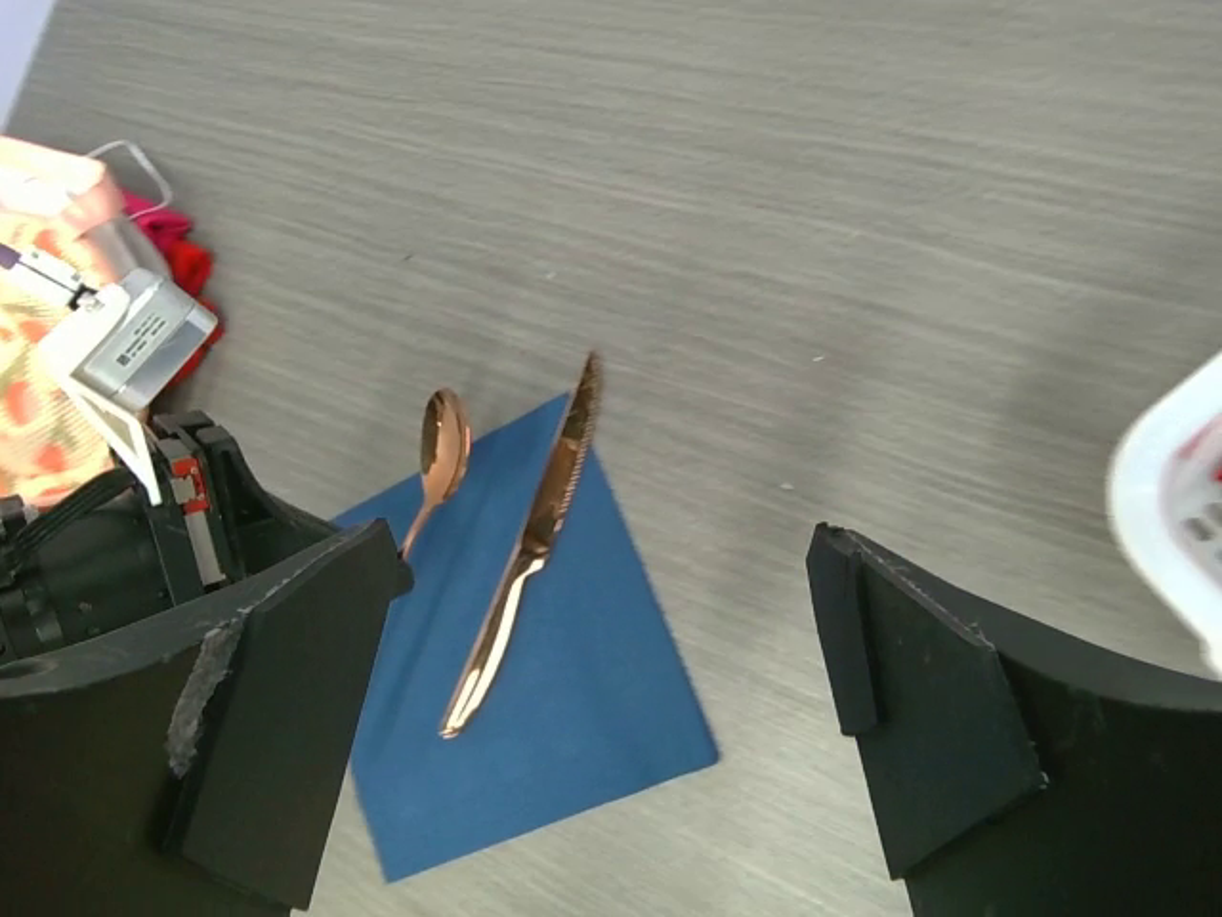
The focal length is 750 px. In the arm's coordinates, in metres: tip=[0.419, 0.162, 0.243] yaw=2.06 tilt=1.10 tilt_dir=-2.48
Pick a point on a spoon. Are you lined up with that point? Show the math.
Spoon: at (443, 430)
Spot straight below the gripper: (760, 583)
Offset right in the picture ~ -0.136 m
Offset up in the picture ~ 0.069 m
Picture right, in the arm's axes = (cos(yaw), sin(yaw)) = (cos(2.06), sin(2.06)) = (-0.470, 0.883)
Picture up, in the arm's axes = (-sin(yaw), cos(yaw)) = (-0.883, -0.470)
Move = offset right * picture right + offset up * picture up = -0.136 * (-0.470, 0.883) + 0.069 * (-0.883, -0.470) = (0.003, -0.153) m
New position = tip + move = (0.419, 0.162) + (0.003, -0.153) = (0.422, 0.009) m
Length of the move = sqrt(0.003**2 + (-0.153)**2) = 0.153 m
Lined up (within 0.02 m)? 0.153 >= 0.02, so no
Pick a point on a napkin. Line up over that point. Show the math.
Napkin: at (592, 717)
Spot straight below the gripper: (760, 583)
Offset right in the picture ~ -0.085 m
Offset up in the picture ~ -0.066 m
Picture right, in the arm's axes = (cos(yaw), sin(yaw)) = (cos(2.06), sin(2.06)) = (-0.470, 0.883)
Picture up, in the arm's axes = (-sin(yaw), cos(yaw)) = (-0.883, -0.470)
Move = offset right * picture right + offset up * picture up = -0.085 * (-0.470, 0.883) + (-0.066) * (-0.883, -0.470) = (0.098, -0.044) m
New position = tip + move = (0.419, 0.162) + (0.098, -0.044) = (0.517, 0.118) m
Length of the move = sqrt(0.098**2 + (-0.044)**2) = 0.107 m
Lined up before moving (within 0.02 m)? 0.107 >= 0.02, so no
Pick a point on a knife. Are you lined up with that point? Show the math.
Knife: at (531, 549)
Spot straight below the gripper: (760, 583)
Offset right in the picture ~ -0.118 m
Offset up in the picture ~ 0.019 m
Picture right, in the arm's axes = (cos(yaw), sin(yaw)) = (cos(2.06), sin(2.06)) = (-0.470, 0.883)
Picture up, in the arm's axes = (-sin(yaw), cos(yaw)) = (-0.883, -0.470)
Move = offset right * picture right + offset up * picture up = -0.118 * (-0.470, 0.883) + 0.019 * (-0.883, -0.470) = (0.039, -0.113) m
New position = tip + move = (0.419, 0.162) + (0.039, -0.113) = (0.458, 0.049) m
Length of the move = sqrt(0.039**2 + (-0.113)**2) = 0.120 m
Lined up (within 0.02 m)? 0.120 >= 0.02, so no
